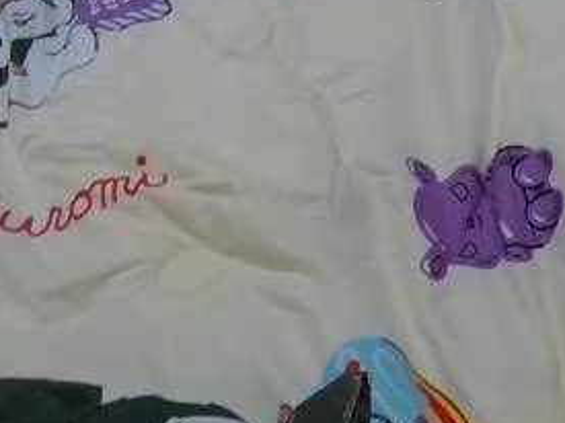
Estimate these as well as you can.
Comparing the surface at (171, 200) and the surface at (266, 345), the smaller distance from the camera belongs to the surface at (266, 345).
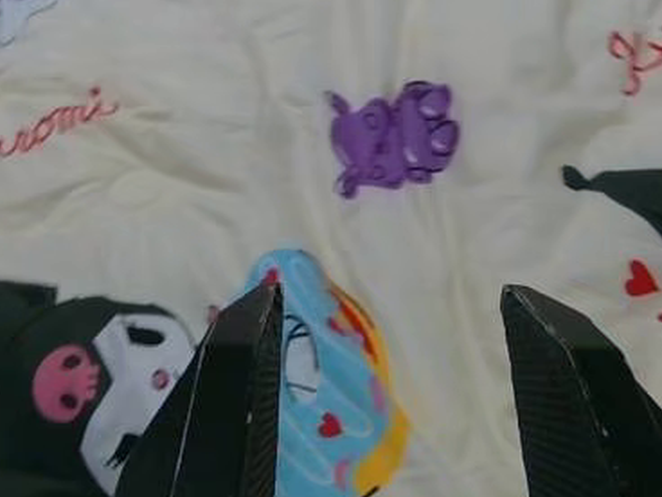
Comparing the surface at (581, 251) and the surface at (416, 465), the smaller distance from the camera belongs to the surface at (416, 465).
